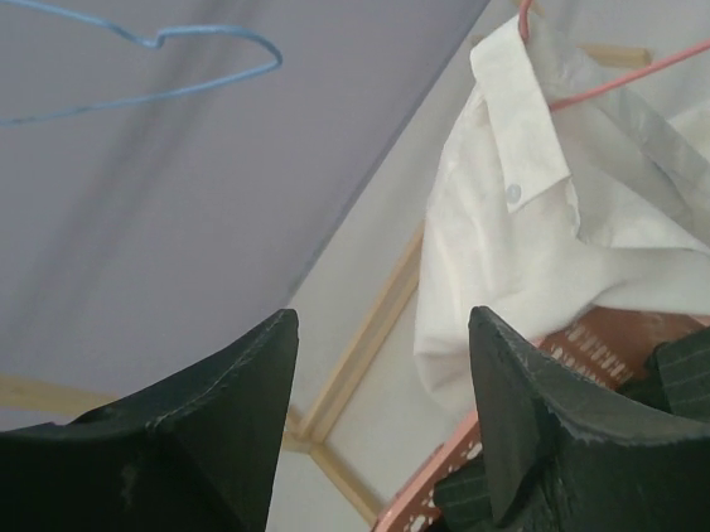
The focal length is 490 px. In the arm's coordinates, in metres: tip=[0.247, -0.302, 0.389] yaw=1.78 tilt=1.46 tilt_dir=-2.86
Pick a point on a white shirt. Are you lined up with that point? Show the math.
White shirt: at (575, 209)
Where the gripper would land if it went straight down: (641, 474)
Error right in the image ≈ 0.041 m (measured in the arm's xy plane; from this camera angle, the point appears left of the landing spot)
Error up in the image ≈ 0.102 m
Image right, in the arm's axes = (cos(yaw), sin(yaw)) = (cos(1.78), sin(1.78)) = (-0.208, 0.978)
Image up, in the arm's axes = (-sin(yaw), cos(yaw)) = (-0.978, -0.208)
Move = error right × image right + error up × image up = 0.041 × (-0.208, 0.978) + 0.102 × (-0.978, -0.208) = (-0.108, 0.019) m
New position = tip + move = (0.247, -0.302) + (-0.108, 0.019) = (0.139, -0.283) m
Distance to move = √((-0.108)² + 0.019²) = 0.110 m
Lined up (within 0.02 m)? 0.110 ≥ 0.02, so no
